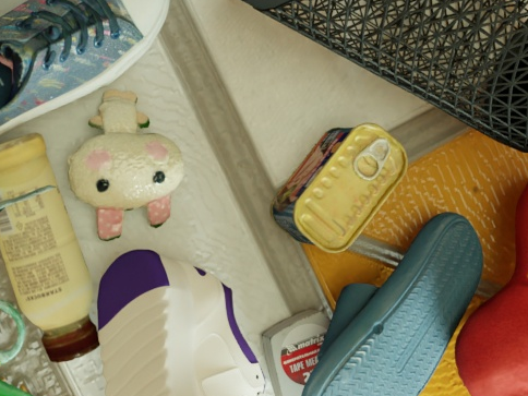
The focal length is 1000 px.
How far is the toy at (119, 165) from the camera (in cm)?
73.9
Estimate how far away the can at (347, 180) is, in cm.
76.0
